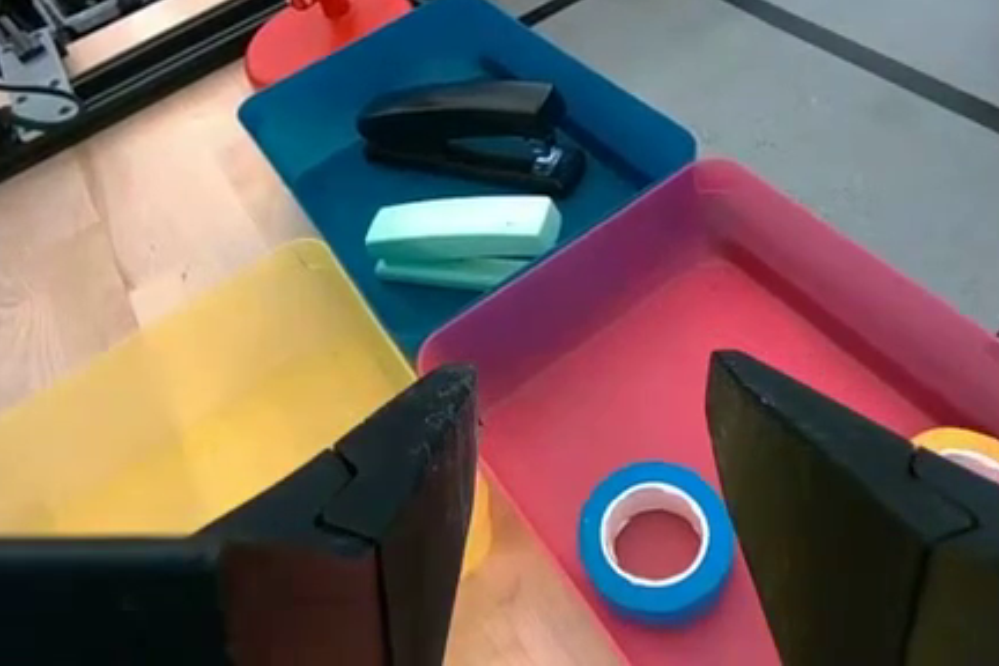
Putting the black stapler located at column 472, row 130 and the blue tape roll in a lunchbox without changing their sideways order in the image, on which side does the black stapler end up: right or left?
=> left
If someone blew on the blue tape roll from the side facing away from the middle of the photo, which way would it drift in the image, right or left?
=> left
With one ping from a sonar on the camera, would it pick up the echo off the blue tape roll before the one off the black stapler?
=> yes
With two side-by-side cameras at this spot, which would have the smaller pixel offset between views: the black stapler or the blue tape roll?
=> the black stapler
